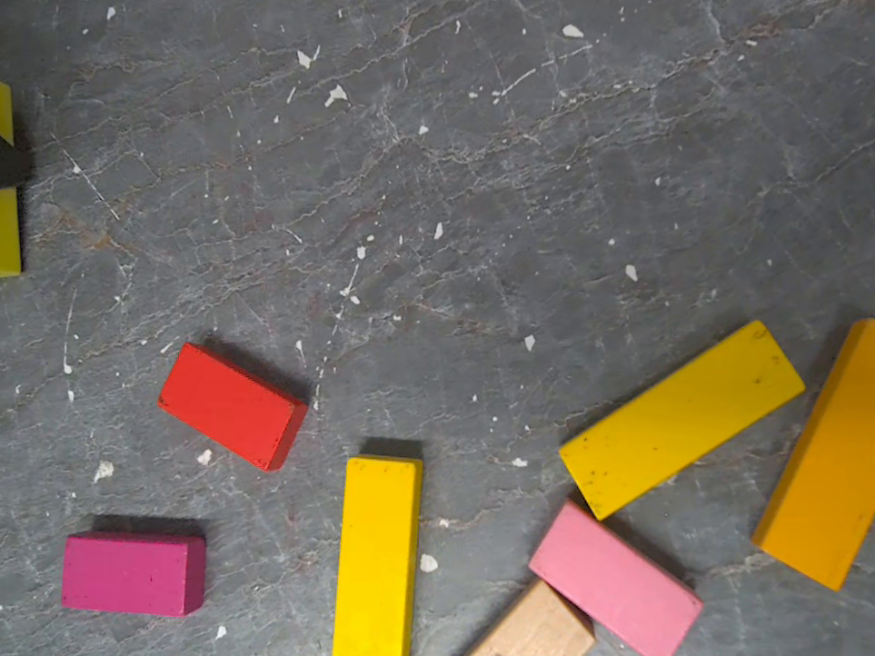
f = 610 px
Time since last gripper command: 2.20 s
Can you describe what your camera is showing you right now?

I'm looking down at a dark grey, stone-like surface with pale veins and white flecks. Several painted rectangular blocks are scattered over it, mostly towards the lower part of the view, along with one in a plain wood colour. The upper middle of the surface is empty.

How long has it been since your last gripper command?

2.20 s

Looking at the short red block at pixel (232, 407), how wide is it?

3.0 centimetres

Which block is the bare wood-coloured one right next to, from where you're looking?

It is right next to the pink block.

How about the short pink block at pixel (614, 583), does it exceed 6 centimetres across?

no

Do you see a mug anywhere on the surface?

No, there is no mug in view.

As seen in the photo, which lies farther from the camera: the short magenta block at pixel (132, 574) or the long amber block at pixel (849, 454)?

the short magenta block

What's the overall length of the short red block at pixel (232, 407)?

6.2 centimetres

